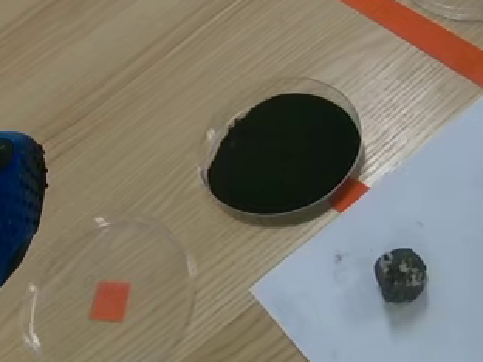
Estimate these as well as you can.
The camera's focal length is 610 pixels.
For my lab report, what is the width of the black powder dish at (284,157)?

8.5 cm

Work out how far the black powder dish at (284,157) is from the camera's viewpoint.

32.3 cm

